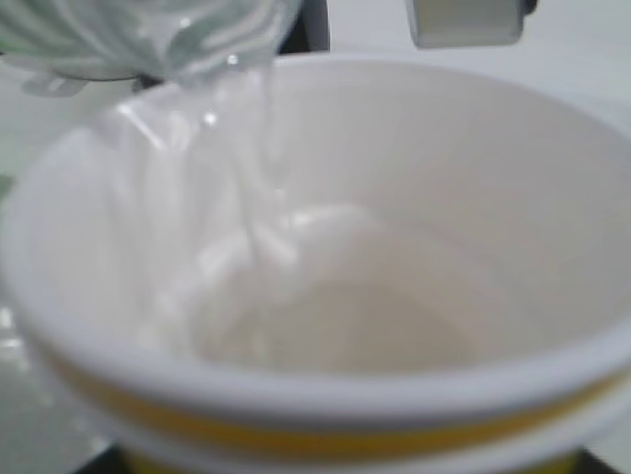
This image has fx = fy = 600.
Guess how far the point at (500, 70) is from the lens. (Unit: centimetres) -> approx. 38.2 cm
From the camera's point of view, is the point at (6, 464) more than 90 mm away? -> yes
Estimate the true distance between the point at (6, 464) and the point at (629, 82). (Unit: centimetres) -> approx. 37.2 cm
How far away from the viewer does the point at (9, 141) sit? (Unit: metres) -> approx. 0.300 m
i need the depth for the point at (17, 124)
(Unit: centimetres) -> approx. 31.4 cm
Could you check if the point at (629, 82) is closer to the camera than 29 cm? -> no
